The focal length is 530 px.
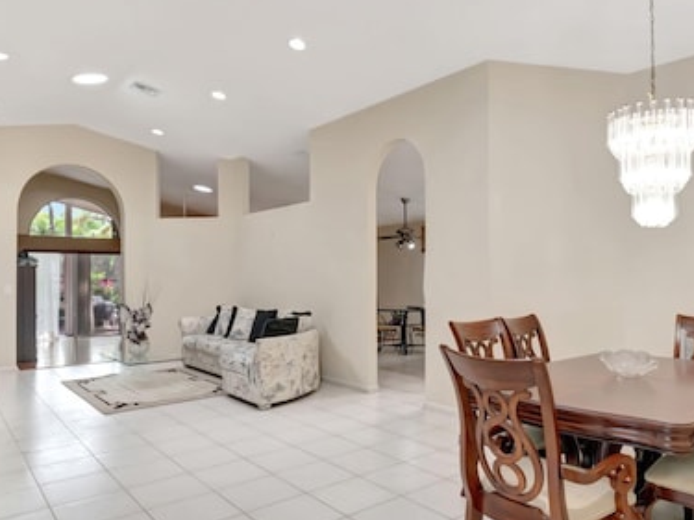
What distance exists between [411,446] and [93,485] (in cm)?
214

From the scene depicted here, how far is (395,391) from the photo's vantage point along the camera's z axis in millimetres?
5765

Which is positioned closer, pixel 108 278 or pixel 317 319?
pixel 317 319

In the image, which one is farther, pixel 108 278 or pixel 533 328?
pixel 108 278

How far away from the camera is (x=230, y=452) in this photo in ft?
12.7

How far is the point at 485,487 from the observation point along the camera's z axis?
202 cm

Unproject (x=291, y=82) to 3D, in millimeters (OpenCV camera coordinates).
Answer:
(-543, -1784, 5448)

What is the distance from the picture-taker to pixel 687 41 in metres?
3.81

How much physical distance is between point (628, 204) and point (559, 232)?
597 mm

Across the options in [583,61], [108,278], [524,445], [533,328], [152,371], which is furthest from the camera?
[108,278]

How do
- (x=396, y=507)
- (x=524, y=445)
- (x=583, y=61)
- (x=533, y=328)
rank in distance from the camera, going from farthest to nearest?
(x=583, y=61) → (x=533, y=328) → (x=396, y=507) → (x=524, y=445)

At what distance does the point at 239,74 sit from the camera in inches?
217

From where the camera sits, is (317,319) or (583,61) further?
(317,319)

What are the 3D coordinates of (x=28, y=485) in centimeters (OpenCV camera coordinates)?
(-197, 141, 333)

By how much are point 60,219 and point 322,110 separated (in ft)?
28.0

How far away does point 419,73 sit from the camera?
4.85 meters

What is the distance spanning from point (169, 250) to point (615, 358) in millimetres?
7203

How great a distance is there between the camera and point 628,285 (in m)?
4.32

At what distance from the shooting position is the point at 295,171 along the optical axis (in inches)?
350

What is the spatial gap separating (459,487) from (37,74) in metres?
5.76

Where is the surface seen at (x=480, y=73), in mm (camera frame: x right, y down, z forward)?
(1153, -1591, 4521)

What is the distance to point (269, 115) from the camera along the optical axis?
255 inches

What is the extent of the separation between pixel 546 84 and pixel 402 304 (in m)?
7.63
